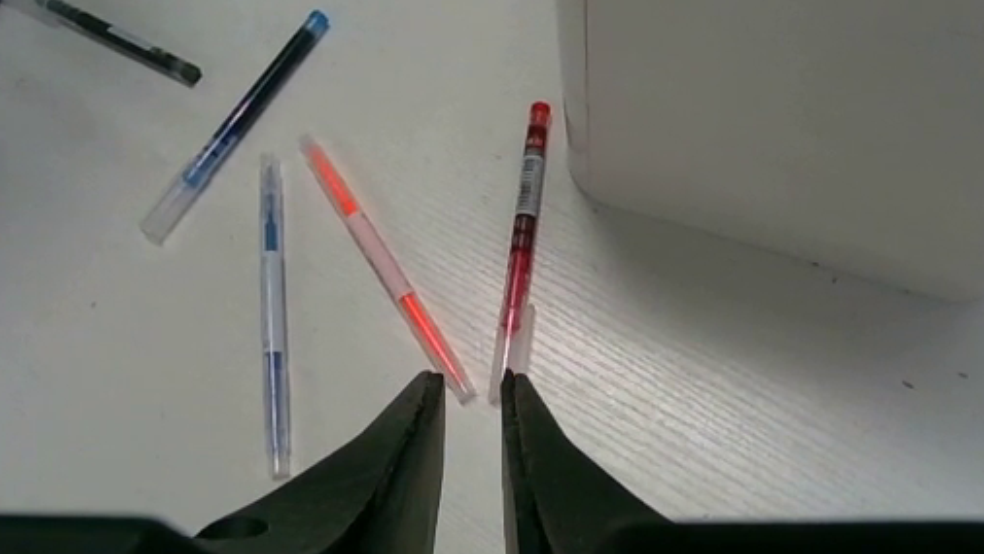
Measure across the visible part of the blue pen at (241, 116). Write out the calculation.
Physical span ≈ 14.2 cm
Edge pixels: (148, 236), (322, 14)
Span in pixels = √((322 - 148)² + (236 - 14)²) = 282 px
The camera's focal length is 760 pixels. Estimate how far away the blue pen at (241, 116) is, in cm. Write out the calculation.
Depth = focal length × physical span / span in pixels = 760 × 14.2 / 282 = 38.3 cm
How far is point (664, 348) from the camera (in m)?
0.322
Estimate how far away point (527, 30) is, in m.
0.379
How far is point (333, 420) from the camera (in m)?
0.329
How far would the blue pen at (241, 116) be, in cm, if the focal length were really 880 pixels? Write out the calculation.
Depth = focal length × physical span / span in pixels = 880 × 14.2 / 282 = 44.3 cm
